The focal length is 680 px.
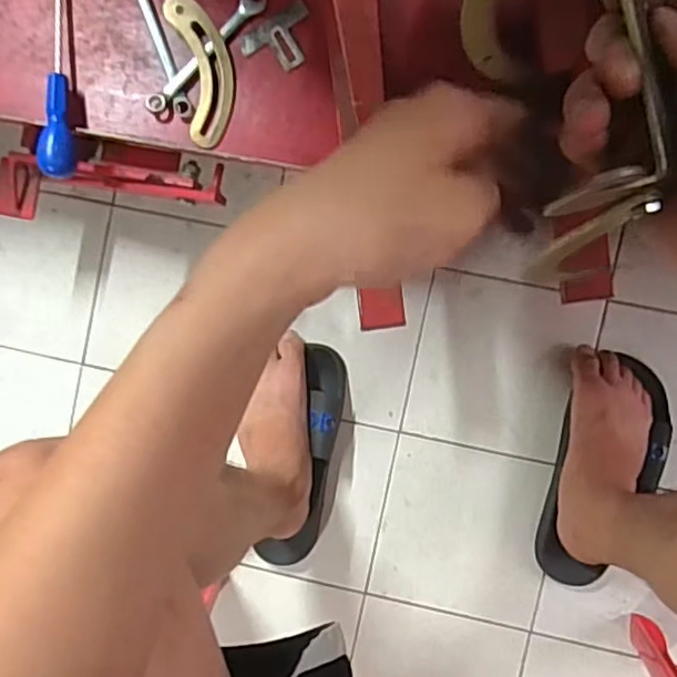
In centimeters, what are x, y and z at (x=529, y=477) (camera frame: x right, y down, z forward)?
(22.2, 16.2, 79.1)

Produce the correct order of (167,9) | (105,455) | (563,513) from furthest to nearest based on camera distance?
(563,513), (167,9), (105,455)

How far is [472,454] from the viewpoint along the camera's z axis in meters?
0.796

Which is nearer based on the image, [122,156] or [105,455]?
[105,455]

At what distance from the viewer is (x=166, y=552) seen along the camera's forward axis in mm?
255

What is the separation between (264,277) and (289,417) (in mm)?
524

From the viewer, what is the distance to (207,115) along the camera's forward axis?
0.647 metres

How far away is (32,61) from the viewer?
2.153 feet

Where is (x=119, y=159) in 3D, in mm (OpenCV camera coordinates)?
(-240, -195, 760)

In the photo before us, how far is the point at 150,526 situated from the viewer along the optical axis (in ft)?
0.804

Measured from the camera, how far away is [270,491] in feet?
2.084

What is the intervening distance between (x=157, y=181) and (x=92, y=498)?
0.500m

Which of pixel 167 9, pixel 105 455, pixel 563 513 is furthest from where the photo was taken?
pixel 563 513

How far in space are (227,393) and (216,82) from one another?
1.561 feet

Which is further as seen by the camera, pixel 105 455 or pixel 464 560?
pixel 464 560

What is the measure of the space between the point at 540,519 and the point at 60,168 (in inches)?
24.74

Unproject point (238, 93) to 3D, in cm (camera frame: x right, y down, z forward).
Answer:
(-9.2, -22.4, 64.7)

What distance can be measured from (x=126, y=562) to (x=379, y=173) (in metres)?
0.166

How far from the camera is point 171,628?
30.8 centimetres

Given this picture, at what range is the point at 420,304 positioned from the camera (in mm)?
808

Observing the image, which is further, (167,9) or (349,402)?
(349,402)

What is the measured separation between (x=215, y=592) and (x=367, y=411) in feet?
0.942

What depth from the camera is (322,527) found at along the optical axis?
809 mm
